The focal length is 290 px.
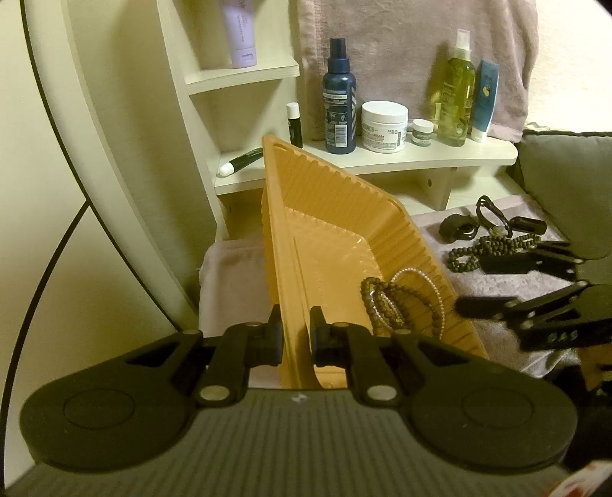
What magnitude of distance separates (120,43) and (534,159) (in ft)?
2.378

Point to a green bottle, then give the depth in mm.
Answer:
(455, 99), 331 mm

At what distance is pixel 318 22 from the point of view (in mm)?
278

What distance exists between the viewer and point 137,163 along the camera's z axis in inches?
15.58

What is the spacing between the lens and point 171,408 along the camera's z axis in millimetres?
50

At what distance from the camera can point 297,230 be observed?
0.309 m

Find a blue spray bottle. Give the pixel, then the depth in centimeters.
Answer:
(339,111), 32.5 centimeters

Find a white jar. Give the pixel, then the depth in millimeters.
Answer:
(384, 126), 338 millimeters

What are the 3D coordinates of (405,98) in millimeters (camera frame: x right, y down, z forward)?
(154, -214, 363)

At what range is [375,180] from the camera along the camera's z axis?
0.471m

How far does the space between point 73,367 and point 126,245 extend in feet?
0.793

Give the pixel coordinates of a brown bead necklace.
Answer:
(383,302)

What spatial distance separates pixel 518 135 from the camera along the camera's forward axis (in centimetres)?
41.0

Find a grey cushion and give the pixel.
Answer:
(566, 172)

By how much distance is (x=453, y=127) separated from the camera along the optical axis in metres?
0.358

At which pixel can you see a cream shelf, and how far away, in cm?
(383, 161), 35.3 cm

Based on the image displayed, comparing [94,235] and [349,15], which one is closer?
[349,15]

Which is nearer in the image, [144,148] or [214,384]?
[214,384]

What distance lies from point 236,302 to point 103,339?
9.22 inches

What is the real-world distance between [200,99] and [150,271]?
34.7cm

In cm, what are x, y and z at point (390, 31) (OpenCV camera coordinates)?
(11.9, -28.3, 29.0)

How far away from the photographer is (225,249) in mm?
388

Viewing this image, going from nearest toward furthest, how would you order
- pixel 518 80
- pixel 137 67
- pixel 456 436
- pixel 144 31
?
pixel 456 436, pixel 144 31, pixel 137 67, pixel 518 80
